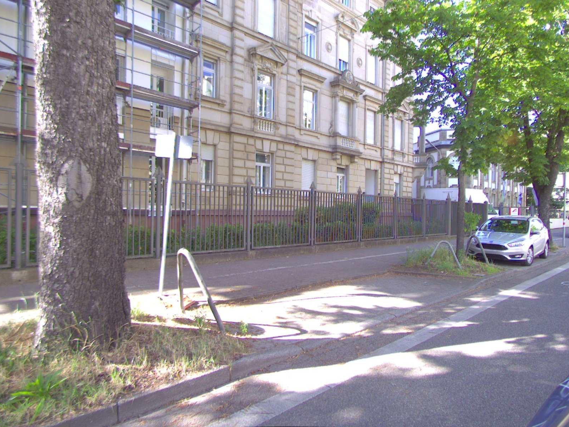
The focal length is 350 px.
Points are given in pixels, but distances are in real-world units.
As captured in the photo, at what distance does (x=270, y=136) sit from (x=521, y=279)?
12.2m

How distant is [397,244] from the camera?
560 inches

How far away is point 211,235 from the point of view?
9437 millimetres

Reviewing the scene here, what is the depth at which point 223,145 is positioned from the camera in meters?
16.0

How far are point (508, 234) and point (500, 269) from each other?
2.40m

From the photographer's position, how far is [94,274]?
7.04 metres

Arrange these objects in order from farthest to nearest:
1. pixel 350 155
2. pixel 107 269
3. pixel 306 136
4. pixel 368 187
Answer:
pixel 368 187 > pixel 350 155 > pixel 306 136 > pixel 107 269

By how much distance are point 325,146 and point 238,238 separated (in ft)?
37.9

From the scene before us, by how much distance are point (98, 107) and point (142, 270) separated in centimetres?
503

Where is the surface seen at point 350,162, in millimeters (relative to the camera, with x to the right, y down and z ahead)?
(4115, -3076, 22034)

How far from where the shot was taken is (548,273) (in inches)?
361

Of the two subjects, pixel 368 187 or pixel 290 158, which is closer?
pixel 290 158

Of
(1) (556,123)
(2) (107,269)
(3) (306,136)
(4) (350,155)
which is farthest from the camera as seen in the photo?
(4) (350,155)

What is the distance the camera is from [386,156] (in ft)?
80.0

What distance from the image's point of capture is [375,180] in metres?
24.6

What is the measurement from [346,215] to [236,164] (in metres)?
6.10

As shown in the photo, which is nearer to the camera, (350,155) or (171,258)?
(171,258)

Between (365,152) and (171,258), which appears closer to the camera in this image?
(171,258)

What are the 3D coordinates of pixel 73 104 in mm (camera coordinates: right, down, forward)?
(-1772, -879, 2976)

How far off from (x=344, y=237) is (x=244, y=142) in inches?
267

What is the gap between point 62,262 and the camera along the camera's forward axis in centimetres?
298

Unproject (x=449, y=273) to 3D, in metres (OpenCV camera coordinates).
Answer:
(3.92, 1.38, 8.37)

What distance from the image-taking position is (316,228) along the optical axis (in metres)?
11.9
